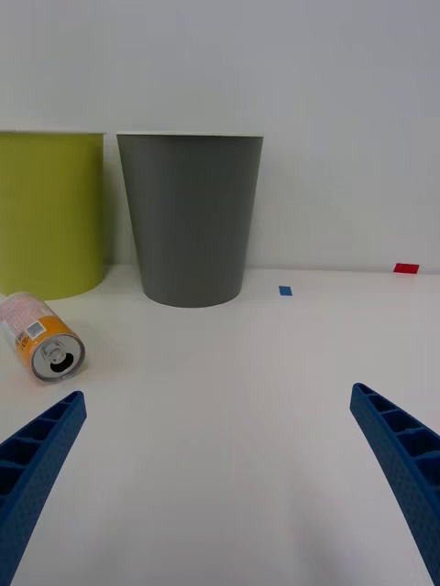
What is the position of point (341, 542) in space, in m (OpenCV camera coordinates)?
(0.075, 0.152, 0.217)

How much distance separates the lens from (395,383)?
362mm

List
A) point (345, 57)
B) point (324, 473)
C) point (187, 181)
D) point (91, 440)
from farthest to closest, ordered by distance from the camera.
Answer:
point (345, 57) → point (187, 181) → point (91, 440) → point (324, 473)

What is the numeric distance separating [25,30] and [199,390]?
0.578 m

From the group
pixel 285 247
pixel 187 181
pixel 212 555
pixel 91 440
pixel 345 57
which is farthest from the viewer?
pixel 285 247

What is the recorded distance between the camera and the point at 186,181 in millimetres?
427

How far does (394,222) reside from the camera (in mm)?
635

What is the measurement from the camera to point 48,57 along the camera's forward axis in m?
0.538

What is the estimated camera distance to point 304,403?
13.10 inches

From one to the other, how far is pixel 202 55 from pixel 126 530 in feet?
1.931

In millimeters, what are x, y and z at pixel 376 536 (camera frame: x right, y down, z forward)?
(98, 151, 221)

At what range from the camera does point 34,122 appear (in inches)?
22.73

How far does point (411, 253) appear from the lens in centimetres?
65.9

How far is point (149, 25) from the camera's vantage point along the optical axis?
20.23 inches

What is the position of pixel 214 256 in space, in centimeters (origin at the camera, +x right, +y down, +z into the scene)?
(-0.5, -5.0, 48.5)

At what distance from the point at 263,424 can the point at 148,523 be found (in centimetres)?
12.1

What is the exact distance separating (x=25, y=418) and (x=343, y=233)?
56.1 centimetres

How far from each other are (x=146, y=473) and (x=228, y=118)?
51.4 cm

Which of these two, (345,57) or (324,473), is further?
(345,57)

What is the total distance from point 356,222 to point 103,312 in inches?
17.89

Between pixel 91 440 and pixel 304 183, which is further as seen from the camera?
pixel 304 183

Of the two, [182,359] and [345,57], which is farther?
[345,57]

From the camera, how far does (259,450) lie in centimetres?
28.0
